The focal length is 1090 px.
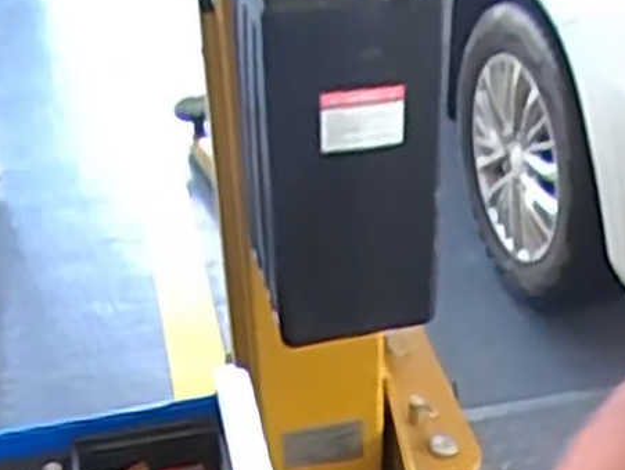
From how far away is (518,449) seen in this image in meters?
1.91

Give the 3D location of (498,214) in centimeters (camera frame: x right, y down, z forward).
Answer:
(41.4, -4.6, 241.9)

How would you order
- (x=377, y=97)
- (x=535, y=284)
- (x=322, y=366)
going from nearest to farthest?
1. (x=377, y=97)
2. (x=322, y=366)
3. (x=535, y=284)

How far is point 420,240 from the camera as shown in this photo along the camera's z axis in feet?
3.70

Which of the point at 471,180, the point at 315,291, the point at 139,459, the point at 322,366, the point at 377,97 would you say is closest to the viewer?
the point at 139,459

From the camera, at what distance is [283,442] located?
63.69 inches

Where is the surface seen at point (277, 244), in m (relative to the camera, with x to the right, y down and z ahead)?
(-0.034, 0.010, 1.090)

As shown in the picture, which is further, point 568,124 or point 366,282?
point 568,124

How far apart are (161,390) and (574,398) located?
0.83 metres

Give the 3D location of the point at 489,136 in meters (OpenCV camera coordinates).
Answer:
(0.409, -0.227, 2.504)

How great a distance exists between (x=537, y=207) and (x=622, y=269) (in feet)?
1.05

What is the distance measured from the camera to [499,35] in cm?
242.2

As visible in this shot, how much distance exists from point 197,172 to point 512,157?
2.904 ft

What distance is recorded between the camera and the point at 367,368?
1.58 metres

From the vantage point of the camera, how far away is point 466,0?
2356 millimetres

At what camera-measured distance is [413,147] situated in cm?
106.5

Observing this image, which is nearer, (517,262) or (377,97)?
(377,97)

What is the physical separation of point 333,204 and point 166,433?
0.42 m

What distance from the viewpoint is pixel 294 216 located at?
3.530ft

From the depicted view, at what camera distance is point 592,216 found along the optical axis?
6.880ft

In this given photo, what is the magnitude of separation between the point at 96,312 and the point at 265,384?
0.96 meters

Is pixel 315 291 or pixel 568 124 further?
pixel 568 124

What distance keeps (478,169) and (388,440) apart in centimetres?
100.6
